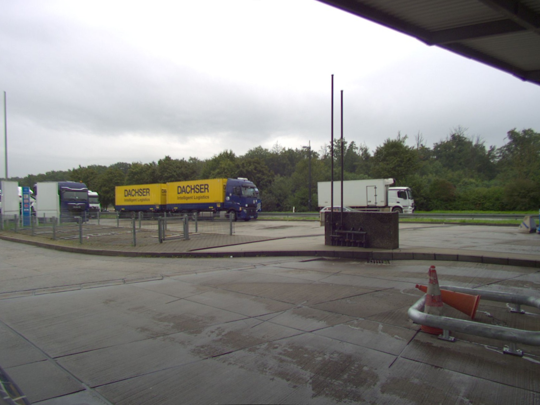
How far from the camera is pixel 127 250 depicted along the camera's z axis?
1049cm

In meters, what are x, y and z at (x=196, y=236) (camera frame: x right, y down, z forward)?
(-3.13, 1.39, 14.28)

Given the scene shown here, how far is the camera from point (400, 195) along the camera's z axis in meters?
35.2

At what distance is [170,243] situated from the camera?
1177 cm

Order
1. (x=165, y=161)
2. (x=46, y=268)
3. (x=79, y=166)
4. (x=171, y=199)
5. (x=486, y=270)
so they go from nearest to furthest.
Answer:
1. (x=486, y=270)
2. (x=46, y=268)
3. (x=171, y=199)
4. (x=165, y=161)
5. (x=79, y=166)

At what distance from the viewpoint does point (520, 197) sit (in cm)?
3606

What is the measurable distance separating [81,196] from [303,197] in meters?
27.8

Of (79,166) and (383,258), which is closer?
(383,258)

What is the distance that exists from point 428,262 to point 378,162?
39.3m

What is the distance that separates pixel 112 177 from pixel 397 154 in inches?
2105

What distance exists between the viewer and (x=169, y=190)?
35.3m

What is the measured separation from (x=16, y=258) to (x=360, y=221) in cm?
1052

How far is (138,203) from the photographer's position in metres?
37.7

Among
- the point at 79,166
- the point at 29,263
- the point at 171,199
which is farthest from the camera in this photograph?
the point at 79,166

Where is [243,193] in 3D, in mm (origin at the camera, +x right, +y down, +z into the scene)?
(-2519, -811, 32266)

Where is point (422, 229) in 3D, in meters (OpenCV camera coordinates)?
(8.70, 1.49, 19.58)

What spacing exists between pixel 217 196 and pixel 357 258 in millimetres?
23782

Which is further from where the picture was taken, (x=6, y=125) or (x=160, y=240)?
(x=6, y=125)

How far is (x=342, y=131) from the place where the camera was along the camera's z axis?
10288 mm

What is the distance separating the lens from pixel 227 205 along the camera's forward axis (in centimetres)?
3125

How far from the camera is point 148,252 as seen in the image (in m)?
9.87

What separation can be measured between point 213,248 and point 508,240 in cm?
1154

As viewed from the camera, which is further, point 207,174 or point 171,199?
point 207,174
